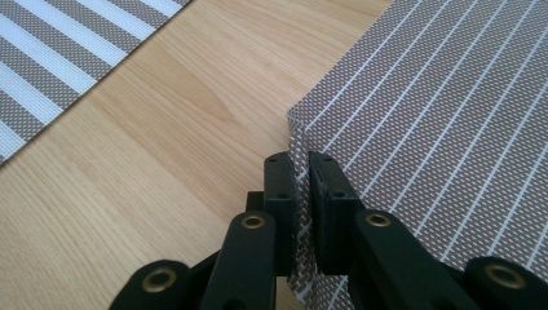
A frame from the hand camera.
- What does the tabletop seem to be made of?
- It seems to be made of light wood or a wood-look laminate.
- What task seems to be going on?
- Gripping a mat to move or fold it
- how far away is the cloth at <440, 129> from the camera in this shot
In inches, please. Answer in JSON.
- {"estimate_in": 4.6}
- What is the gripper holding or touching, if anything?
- The corner of a striped mat
